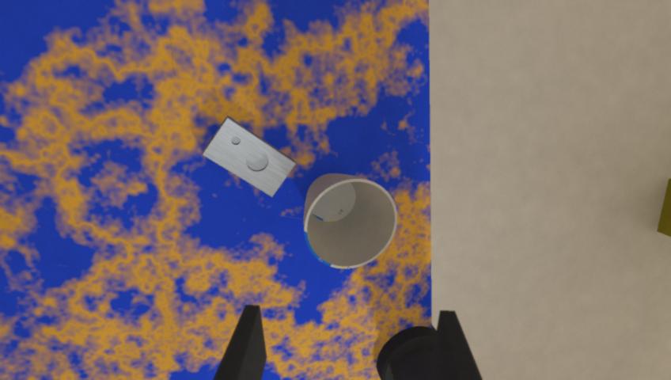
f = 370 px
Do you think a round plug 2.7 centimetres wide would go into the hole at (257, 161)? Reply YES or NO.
NO
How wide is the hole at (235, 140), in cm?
0.7 centimetres
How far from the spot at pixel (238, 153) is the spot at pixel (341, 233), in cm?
11.8 centimetres
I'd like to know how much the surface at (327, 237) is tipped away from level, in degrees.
77 deg
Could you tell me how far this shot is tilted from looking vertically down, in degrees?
24 deg
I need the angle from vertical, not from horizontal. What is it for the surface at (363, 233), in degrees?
12 deg
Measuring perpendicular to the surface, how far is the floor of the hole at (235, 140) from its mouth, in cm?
0.6 centimetres
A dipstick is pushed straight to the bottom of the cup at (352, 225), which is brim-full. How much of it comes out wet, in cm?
6.3 centimetres
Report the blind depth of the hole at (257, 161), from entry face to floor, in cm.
0.4 centimetres
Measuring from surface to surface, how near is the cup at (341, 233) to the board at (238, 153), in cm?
2.3 centimetres
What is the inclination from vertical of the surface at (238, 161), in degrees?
90 deg
